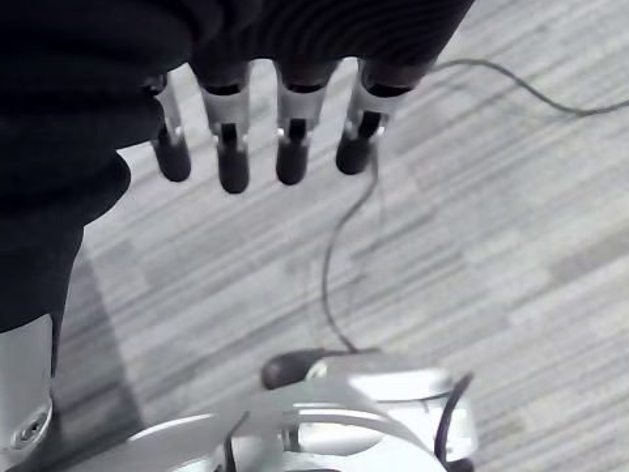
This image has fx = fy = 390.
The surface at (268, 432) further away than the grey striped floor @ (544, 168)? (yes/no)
No
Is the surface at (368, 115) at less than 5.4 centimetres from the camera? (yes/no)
No
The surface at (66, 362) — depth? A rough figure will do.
~61 centimetres
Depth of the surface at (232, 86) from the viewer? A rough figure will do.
~10 centimetres
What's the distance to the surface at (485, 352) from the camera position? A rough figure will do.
~54 centimetres
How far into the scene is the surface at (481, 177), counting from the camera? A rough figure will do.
~59 centimetres
